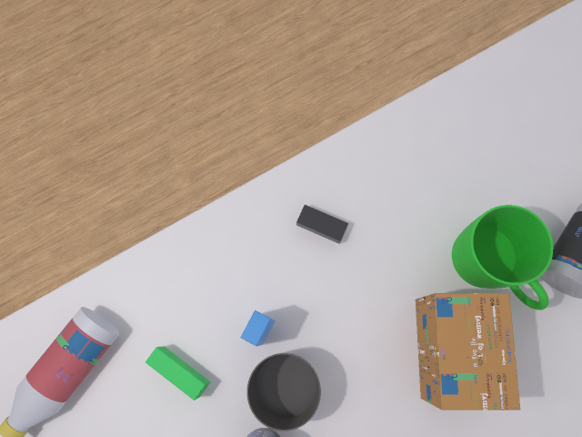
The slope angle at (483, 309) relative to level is 0°.
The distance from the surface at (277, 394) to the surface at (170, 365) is 0.136 m.
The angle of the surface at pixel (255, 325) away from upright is 90°.
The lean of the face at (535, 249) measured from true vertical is 2°.
